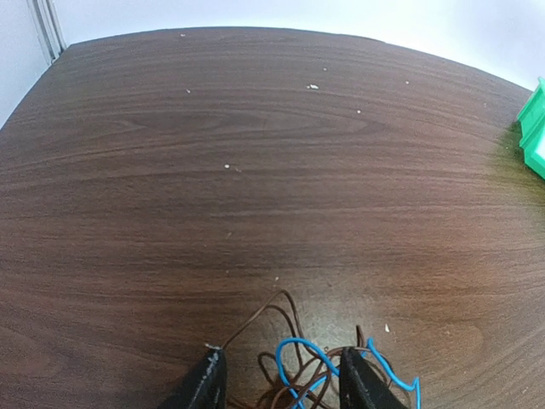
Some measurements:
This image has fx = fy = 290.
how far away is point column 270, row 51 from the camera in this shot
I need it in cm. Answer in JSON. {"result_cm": 31.6}
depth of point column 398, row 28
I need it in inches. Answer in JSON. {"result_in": 15.7}
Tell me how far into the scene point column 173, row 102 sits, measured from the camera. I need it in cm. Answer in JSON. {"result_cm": 24.2}
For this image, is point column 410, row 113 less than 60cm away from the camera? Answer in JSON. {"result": true}
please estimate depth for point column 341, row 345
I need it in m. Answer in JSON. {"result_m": 0.143}
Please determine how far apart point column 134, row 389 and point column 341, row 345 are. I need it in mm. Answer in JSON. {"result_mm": 114}
